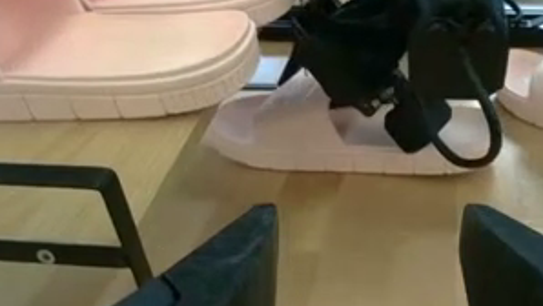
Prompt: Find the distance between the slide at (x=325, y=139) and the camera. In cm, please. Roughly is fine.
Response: 51 cm.

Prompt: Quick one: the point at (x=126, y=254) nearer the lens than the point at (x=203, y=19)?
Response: Yes.

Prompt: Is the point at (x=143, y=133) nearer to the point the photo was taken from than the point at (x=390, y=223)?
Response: Yes.

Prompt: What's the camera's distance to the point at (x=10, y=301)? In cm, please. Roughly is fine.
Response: 42 cm.

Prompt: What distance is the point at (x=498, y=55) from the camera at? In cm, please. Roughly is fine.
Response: 33 cm.

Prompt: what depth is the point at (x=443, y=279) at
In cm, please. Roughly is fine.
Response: 39 cm.

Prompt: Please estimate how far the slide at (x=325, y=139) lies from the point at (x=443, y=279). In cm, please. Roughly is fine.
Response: 16 cm.

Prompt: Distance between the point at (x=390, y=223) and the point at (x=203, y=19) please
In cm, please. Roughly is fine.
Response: 21 cm.

